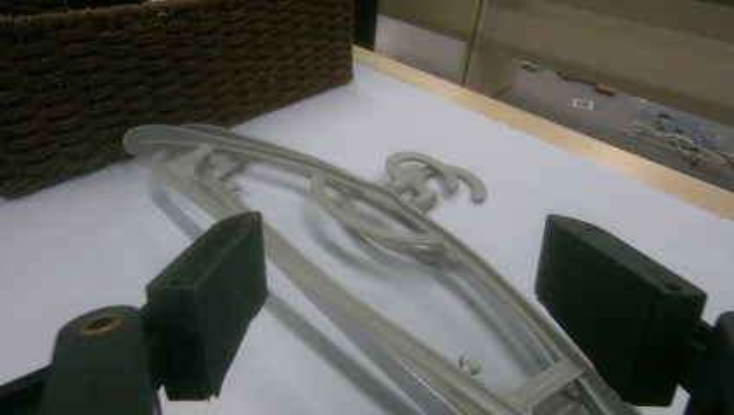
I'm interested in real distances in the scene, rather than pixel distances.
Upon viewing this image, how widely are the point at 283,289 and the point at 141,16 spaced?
24.4cm

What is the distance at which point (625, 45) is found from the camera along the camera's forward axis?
1.333 meters

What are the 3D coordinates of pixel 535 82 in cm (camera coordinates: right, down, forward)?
(102.3, -75.8, 225.9)

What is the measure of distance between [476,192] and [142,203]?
0.894 ft

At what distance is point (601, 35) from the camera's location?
4.478 feet

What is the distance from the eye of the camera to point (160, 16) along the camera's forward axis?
30.3 cm

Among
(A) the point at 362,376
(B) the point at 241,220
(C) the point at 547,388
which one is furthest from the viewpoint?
(A) the point at 362,376

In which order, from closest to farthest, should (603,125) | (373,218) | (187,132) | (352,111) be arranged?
(373,218) < (187,132) < (352,111) < (603,125)

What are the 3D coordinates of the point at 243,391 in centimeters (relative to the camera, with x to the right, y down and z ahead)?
(-6.3, 9.5, 19.3)

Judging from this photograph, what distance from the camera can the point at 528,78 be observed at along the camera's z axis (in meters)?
2.298

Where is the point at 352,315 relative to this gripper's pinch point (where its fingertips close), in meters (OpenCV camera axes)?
(-0.017, 0.055, 0.101)

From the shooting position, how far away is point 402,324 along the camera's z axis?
0.226 meters

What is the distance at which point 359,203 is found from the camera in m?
0.307

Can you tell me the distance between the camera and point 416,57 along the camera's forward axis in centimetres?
242.9

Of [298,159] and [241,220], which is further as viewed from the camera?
[298,159]

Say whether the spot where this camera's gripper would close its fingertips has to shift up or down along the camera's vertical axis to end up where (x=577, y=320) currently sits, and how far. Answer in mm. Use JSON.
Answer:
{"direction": "down", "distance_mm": 19}

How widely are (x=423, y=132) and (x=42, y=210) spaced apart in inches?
13.42

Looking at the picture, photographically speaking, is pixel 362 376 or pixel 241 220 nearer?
pixel 241 220

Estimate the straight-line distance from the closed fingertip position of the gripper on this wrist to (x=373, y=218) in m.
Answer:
0.183

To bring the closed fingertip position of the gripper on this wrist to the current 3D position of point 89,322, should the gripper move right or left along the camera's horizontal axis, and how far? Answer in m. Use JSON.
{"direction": "left", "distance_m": 0.054}

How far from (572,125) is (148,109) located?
200.4cm

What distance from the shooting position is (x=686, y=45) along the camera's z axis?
122.4 cm

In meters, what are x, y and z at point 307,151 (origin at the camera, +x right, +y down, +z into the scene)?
(-0.057, -0.054, 0.363)

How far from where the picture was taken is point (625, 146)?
5.754 ft

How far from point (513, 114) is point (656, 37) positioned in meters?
1.203

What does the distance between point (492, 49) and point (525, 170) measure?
1.542m

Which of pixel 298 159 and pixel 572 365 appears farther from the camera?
pixel 298 159
